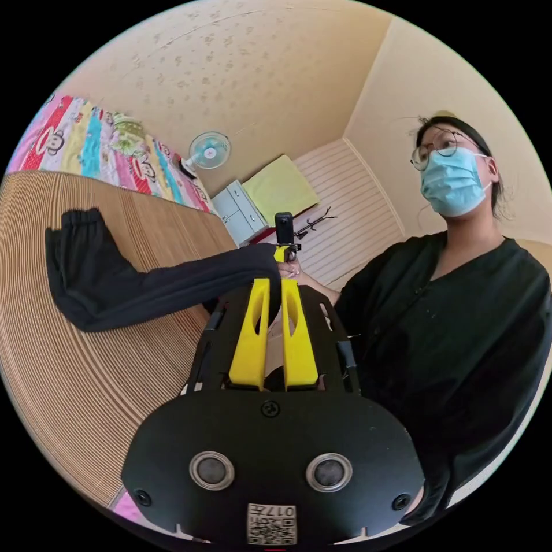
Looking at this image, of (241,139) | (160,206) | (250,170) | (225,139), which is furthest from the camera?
(250,170)

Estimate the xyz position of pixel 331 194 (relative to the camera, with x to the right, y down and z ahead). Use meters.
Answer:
(0.821, -1.222, 2.175)

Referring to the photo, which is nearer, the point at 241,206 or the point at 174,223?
the point at 174,223

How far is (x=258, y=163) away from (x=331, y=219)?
4.245ft

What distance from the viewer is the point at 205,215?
999 millimetres

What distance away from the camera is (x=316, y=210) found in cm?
223.7

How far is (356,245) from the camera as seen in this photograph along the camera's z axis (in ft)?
7.441

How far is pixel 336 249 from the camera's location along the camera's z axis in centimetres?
231.4

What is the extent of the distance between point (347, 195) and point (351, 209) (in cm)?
23.4

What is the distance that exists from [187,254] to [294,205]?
175.5 centimetres

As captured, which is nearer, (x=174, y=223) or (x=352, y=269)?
(x=174, y=223)

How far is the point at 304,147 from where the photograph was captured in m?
1.924

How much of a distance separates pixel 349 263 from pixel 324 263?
40.3cm

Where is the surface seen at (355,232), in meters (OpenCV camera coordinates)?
(1.203, -0.663, 2.238)

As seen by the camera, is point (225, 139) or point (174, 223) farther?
point (225, 139)

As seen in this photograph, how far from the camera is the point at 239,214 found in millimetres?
1998

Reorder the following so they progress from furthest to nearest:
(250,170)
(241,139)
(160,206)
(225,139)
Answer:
(250,170), (241,139), (225,139), (160,206)

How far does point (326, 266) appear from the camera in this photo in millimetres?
2374

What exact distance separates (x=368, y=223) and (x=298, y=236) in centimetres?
112.6

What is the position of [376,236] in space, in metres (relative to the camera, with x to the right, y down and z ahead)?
(1.566, -0.634, 2.209)

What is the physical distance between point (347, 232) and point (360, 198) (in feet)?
1.924

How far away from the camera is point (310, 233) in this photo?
2306 mm

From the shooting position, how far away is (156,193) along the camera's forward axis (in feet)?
1.938
